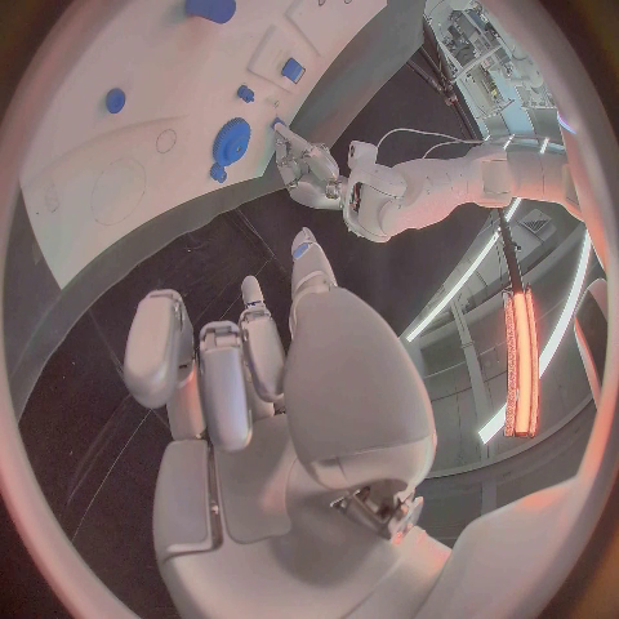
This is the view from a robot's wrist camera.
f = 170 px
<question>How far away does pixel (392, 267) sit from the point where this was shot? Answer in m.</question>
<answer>1.062 m</answer>
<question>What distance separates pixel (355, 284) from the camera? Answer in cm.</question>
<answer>112.7 cm</answer>
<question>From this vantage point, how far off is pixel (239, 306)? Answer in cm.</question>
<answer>78.7 cm</answer>
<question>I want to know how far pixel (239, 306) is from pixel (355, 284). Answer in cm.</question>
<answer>74.2 cm</answer>
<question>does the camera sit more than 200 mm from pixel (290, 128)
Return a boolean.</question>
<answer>true</answer>
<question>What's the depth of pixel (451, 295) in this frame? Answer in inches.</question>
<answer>71.7 in</answer>
